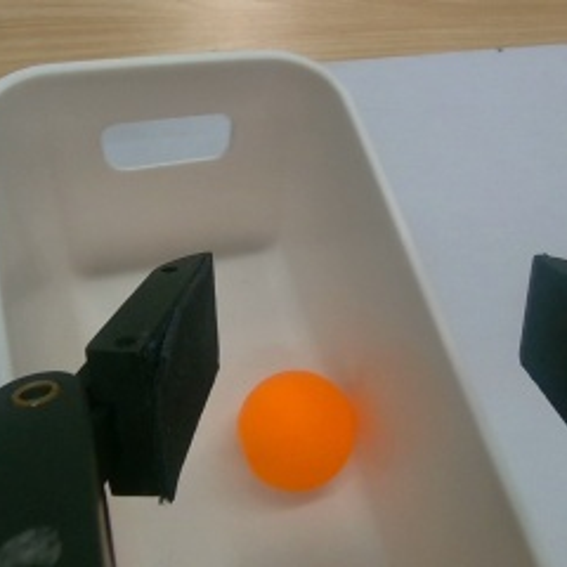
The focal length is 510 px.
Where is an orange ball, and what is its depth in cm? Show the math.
Pixel: (296, 416)
Edges: (297, 372), (297, 490)
Span in the image = 490 − 372 = 118 px
Actual span ≈ 4.1 cm
Depth = focal length × actual span / span in the image = 510 × 4.1 / 118 = 17.7 cm
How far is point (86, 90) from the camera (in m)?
0.14
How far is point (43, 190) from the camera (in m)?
0.16
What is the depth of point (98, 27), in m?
0.29
